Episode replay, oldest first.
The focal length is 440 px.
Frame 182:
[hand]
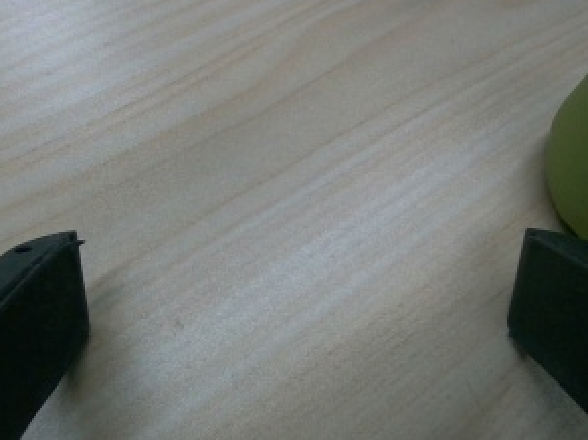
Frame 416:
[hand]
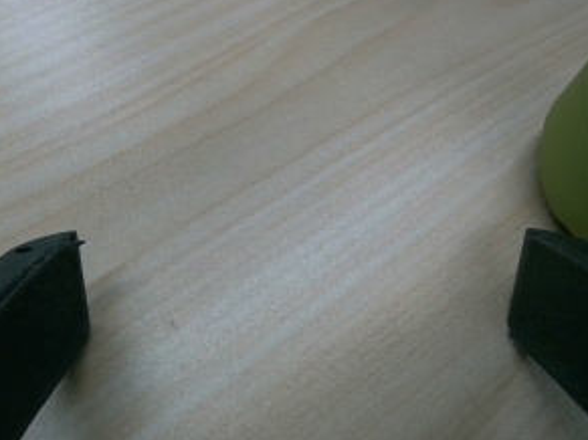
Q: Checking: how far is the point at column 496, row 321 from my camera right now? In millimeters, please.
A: 102
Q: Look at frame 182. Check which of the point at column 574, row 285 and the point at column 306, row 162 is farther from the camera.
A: point at column 306, row 162
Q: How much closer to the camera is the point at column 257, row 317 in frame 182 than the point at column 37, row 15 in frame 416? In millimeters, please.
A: 40
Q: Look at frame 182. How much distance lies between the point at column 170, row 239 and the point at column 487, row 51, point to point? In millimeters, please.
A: 114
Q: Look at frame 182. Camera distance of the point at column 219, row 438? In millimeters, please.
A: 87
